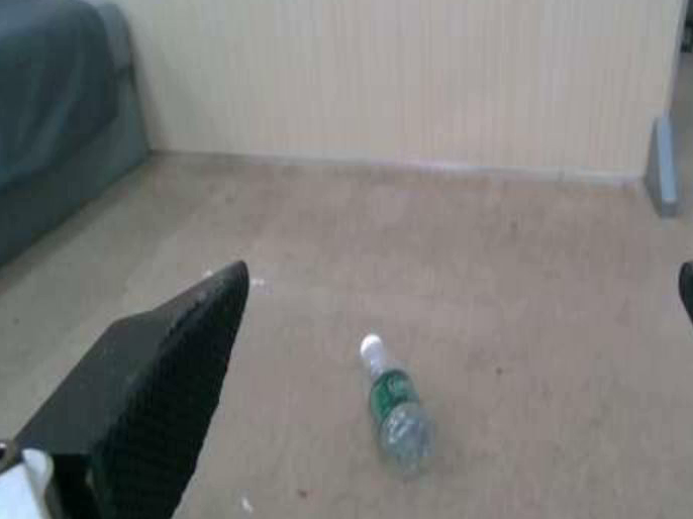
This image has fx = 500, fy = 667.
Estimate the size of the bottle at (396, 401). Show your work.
Real span ≈ 17.0 cm
Opposite edges: (380, 339), (416, 472)
Span in pixels = √((416 - 380)² + (472 - 339)²) = 138 px
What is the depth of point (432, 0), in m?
1.015
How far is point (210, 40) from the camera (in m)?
1.138
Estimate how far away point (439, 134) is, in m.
1.139
